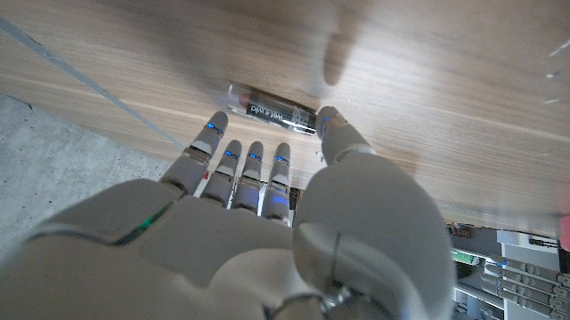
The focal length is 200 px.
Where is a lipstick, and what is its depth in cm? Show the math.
Location: (270, 110)
Opposite edges: (268, 122), (276, 96)
Apparent span = √((276 - 268)² + (122 - 96)²) = 27 px
True span ≈ 2.1 cm
Depth = focal length × true span / apparent span = 200 × 2.1 / 27 = 15.6 cm
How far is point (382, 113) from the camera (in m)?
0.15
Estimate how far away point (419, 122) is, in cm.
15.7
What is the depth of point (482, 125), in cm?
14.6
